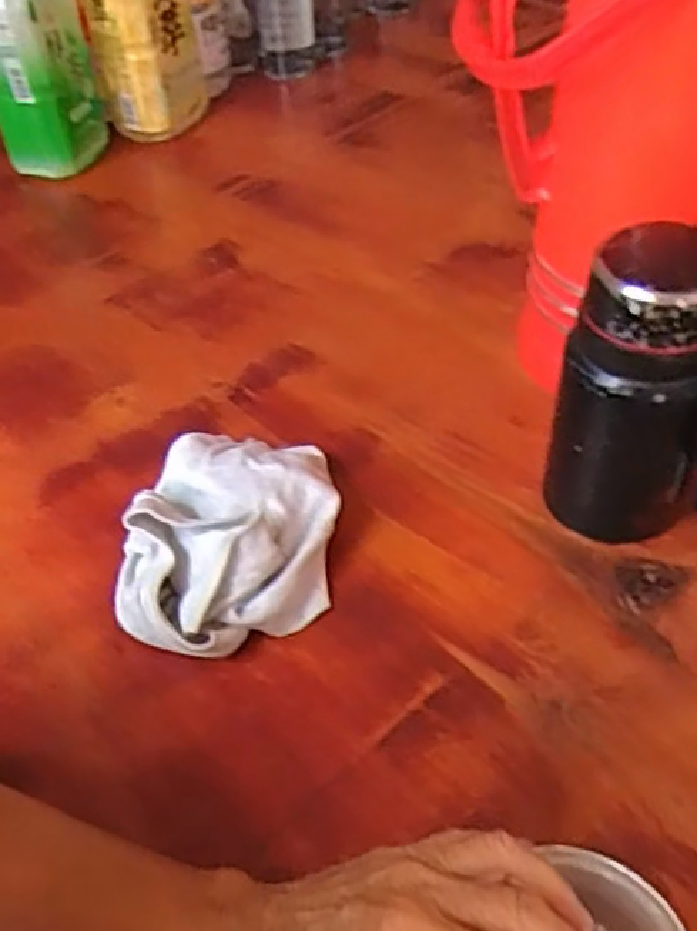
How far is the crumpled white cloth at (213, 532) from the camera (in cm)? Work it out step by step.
Edges: (121, 517), (338, 516)
Real size ≈ 11.8 cm
Size in the image = √((338 − 121)² + (517 − 516)²) = 217 px
Focal length ≈ 900 px
Depth = focal length × real size ÷ size in the image = 900 × 11.8 ÷ 217 = 48.9 cm
